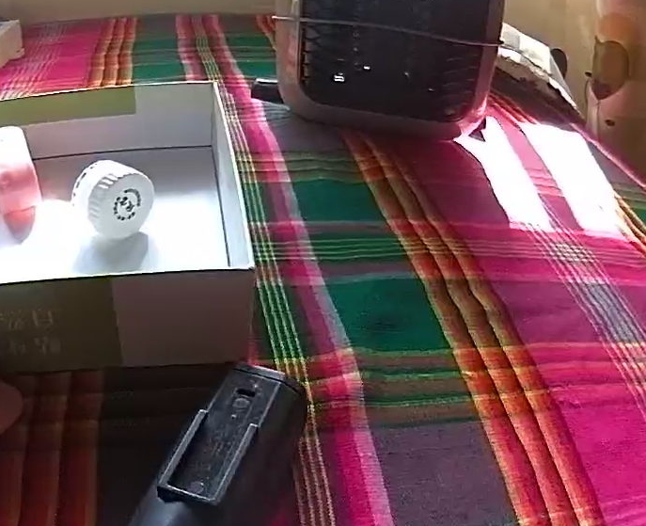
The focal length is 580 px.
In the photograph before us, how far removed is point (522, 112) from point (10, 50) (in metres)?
0.406

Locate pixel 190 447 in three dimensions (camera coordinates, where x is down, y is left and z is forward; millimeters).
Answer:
(40, 29, 119)

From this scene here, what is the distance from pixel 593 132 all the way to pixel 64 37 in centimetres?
45.5

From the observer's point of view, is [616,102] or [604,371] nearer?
[604,371]

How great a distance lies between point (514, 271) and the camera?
0.235 metres

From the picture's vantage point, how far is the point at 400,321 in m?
0.198

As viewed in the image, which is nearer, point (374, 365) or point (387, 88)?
point (374, 365)

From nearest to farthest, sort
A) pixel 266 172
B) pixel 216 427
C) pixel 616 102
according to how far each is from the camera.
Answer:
1. pixel 216 427
2. pixel 266 172
3. pixel 616 102

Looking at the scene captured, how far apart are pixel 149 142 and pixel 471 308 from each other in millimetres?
167

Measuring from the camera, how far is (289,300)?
198mm

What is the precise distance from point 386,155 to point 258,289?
0.131 meters

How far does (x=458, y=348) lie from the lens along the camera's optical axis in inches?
7.55

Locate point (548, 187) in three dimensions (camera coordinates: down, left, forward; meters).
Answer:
(-0.047, -0.128, 0.311)

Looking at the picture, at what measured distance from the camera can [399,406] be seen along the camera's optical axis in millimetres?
167

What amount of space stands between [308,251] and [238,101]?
154 mm

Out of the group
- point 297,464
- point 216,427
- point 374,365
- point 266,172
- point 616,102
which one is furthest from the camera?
point 616,102

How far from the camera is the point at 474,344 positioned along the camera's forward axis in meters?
0.195

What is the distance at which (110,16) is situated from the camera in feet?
1.710

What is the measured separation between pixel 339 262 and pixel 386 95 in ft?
0.408

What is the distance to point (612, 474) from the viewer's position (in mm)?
158

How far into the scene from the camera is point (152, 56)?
41.5 centimetres

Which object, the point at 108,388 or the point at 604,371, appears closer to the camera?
the point at 108,388

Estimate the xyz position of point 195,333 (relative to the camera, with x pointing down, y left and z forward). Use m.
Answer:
(0.019, 0.036, 0.159)
